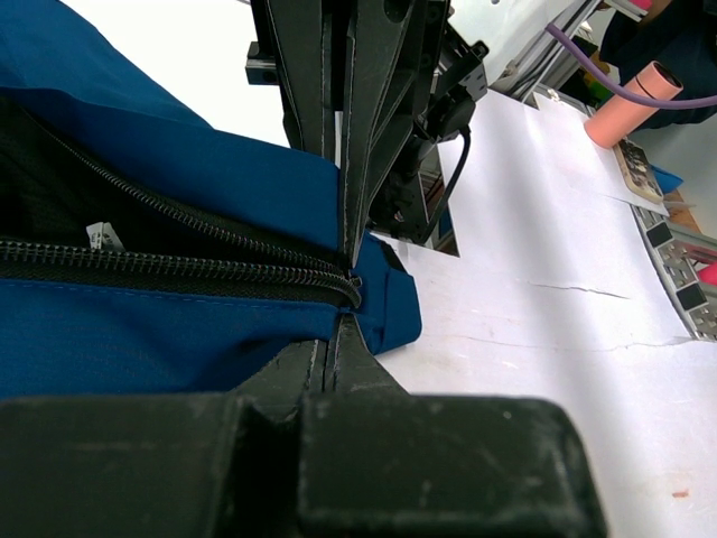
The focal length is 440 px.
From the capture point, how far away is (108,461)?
0.104ft

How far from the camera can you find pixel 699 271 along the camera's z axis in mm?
704

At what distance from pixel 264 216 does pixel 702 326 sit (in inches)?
28.28

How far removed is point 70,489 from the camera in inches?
1.20

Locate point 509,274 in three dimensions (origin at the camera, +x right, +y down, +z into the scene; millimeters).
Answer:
(177, 1, 488)

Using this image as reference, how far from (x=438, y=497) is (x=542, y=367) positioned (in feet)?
1.483

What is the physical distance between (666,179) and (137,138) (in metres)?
2.845

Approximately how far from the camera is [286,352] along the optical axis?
4.16 inches

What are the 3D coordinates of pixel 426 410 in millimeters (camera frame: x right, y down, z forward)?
(6, 11, 34)

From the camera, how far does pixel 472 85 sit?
1.240ft

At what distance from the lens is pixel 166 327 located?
111 mm

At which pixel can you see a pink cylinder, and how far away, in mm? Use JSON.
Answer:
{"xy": [613, 122], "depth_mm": 756}

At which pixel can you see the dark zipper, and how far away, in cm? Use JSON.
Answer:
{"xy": [167, 262], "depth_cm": 10.7}

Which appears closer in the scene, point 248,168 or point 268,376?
point 268,376

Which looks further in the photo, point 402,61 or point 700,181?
point 700,181

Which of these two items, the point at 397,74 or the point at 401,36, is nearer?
the point at 401,36

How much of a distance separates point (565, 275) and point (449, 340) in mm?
227

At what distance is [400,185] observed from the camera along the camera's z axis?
0.464 m

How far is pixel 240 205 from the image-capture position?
0.121 m
